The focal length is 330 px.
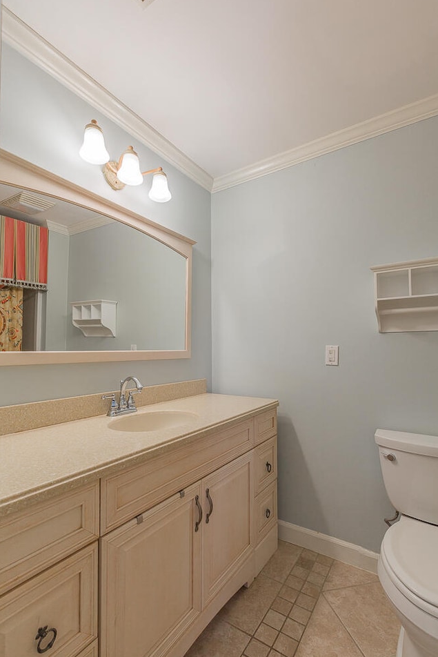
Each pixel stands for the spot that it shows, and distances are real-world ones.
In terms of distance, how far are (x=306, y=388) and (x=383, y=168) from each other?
131cm

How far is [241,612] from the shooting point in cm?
147

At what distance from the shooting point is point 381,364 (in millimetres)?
1752

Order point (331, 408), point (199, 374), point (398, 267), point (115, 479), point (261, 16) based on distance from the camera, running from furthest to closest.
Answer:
point (199, 374), point (331, 408), point (398, 267), point (261, 16), point (115, 479)

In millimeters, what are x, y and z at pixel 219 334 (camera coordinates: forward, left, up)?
(2356, 0, -42)

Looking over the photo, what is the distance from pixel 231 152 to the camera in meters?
2.09

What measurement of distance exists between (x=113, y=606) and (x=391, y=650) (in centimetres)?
112

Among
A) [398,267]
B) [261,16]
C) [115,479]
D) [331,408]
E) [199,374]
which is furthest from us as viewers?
[199,374]

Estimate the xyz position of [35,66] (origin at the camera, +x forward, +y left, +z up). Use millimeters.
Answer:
(1356, 755, 1076)

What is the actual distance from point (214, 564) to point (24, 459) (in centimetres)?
92

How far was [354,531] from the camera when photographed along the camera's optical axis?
1.80 metres

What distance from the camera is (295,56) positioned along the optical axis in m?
1.43

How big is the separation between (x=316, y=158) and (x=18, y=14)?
1.56 m

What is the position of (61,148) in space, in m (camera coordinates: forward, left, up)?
(1.43, 0.68, 0.78)

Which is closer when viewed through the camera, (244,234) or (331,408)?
(331,408)

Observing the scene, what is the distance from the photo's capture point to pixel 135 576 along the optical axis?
39.7 inches

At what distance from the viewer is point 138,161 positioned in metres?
1.63

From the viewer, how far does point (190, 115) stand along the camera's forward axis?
1.77 metres

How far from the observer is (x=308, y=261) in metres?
2.02

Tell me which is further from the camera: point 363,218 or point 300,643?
point 363,218

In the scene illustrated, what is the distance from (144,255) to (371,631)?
2.03m

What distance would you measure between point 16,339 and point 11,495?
73cm
